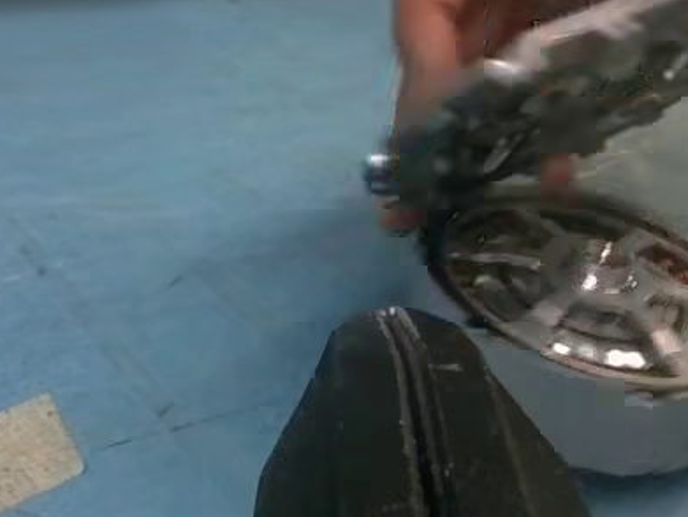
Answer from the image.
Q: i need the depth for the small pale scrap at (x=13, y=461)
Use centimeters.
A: About 13.6 cm.
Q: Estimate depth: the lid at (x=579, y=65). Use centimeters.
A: About 13.2 cm.
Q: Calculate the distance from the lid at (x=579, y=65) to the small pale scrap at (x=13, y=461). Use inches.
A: About 5.3 in.
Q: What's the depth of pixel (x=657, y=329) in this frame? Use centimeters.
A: About 16.2 cm.
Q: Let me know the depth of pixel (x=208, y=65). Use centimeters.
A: About 35.1 cm.
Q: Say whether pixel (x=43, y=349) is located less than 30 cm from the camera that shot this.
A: Yes.
